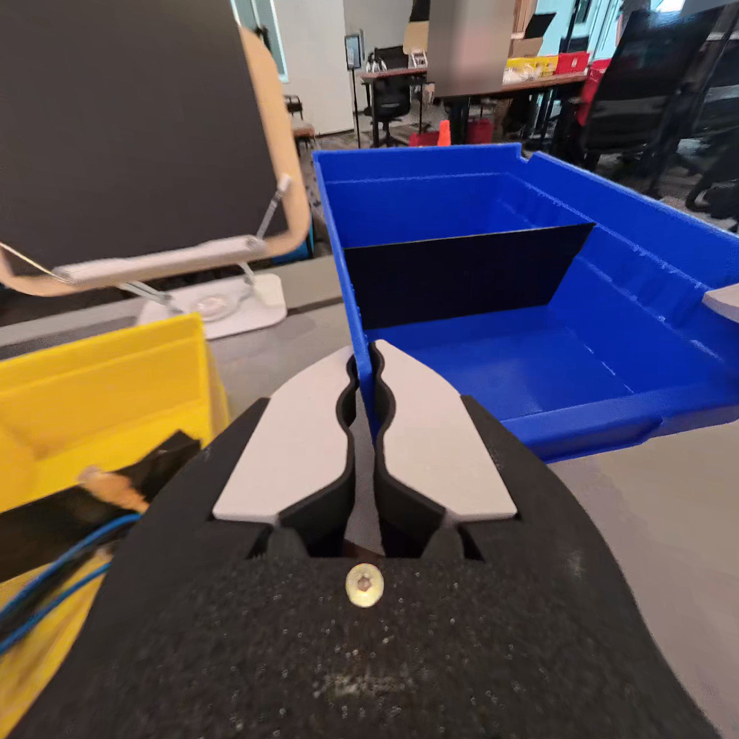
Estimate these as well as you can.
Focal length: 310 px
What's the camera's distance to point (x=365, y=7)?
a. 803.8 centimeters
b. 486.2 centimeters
b
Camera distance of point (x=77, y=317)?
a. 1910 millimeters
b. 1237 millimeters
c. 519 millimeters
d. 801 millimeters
c
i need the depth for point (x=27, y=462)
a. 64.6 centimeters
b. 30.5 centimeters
b
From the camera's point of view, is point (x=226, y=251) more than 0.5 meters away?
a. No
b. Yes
a
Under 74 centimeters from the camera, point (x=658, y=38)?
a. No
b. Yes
a
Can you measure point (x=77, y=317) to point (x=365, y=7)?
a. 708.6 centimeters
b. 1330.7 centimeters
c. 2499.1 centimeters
a
